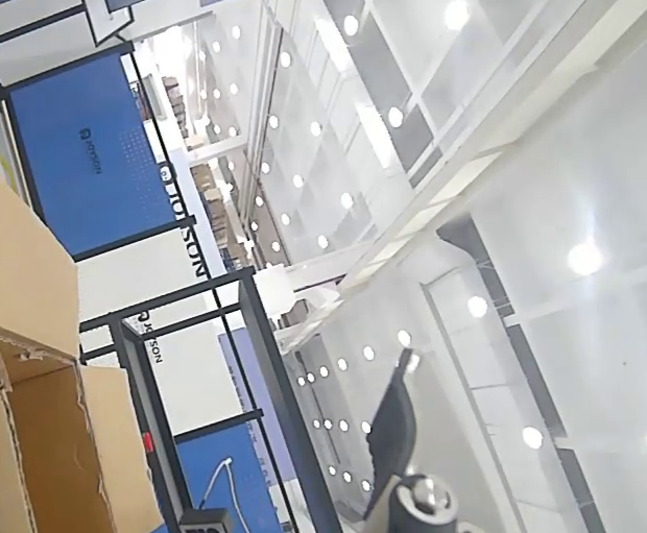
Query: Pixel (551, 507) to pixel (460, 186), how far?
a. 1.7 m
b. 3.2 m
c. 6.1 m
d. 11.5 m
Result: b
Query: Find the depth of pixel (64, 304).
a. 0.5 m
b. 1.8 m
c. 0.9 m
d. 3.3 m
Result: a
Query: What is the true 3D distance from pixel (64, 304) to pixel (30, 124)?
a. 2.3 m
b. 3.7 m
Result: b
